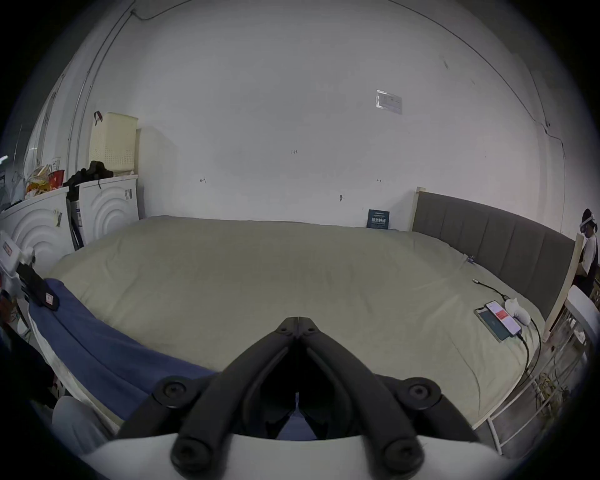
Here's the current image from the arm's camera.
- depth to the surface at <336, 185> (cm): 115.0
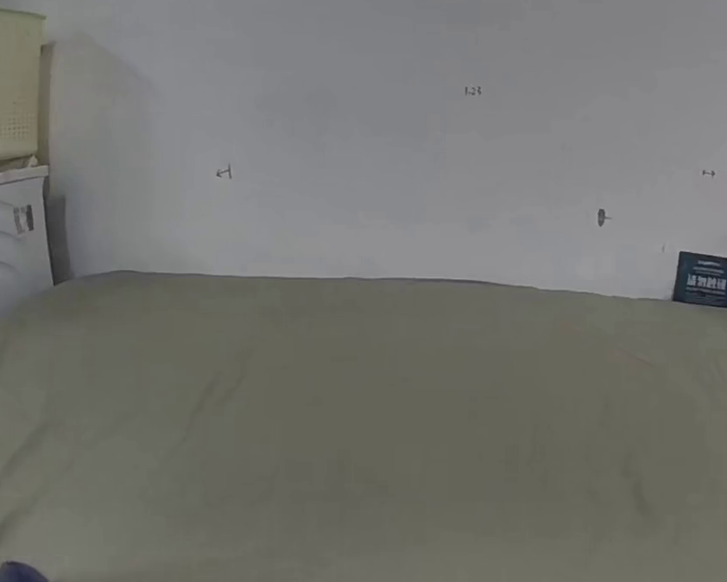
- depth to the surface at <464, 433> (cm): 46.1
